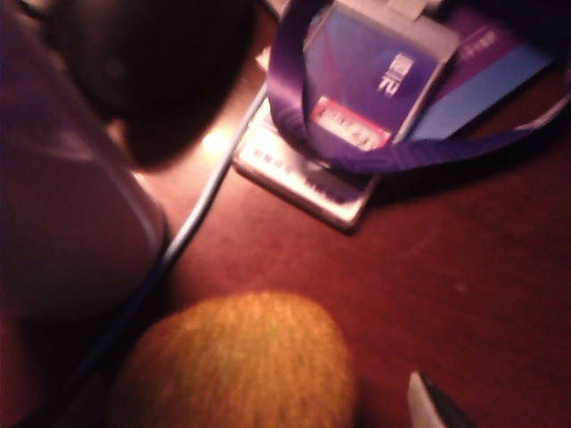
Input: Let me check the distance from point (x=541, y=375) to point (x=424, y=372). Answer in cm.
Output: ~4.5 centimetres
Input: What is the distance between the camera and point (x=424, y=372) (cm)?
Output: I'd say 15.2 centimetres.
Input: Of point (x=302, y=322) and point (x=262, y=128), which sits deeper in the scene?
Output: It would be point (x=262, y=128).
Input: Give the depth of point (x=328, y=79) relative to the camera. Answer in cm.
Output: Looks like 17.8 centimetres.
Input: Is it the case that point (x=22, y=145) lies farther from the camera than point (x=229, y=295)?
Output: no
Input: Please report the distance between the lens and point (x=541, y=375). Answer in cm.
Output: Close to 15.3 centimetres.
